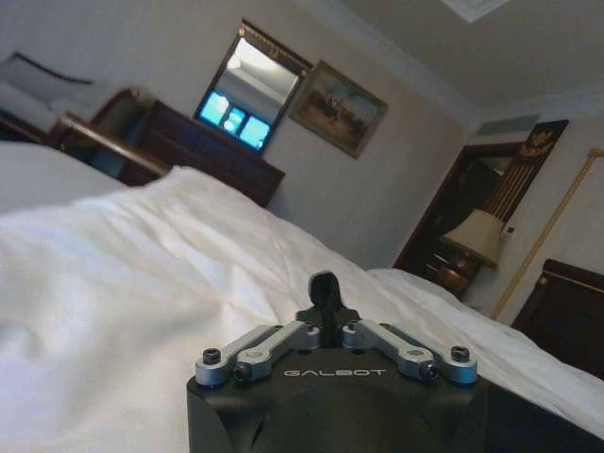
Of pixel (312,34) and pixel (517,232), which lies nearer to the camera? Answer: pixel (517,232)
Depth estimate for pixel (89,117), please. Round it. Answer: 2.6 meters
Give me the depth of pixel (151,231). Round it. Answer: 0.4 meters
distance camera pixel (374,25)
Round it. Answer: 3.4 meters
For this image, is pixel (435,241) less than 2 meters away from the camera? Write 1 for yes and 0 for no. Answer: 0
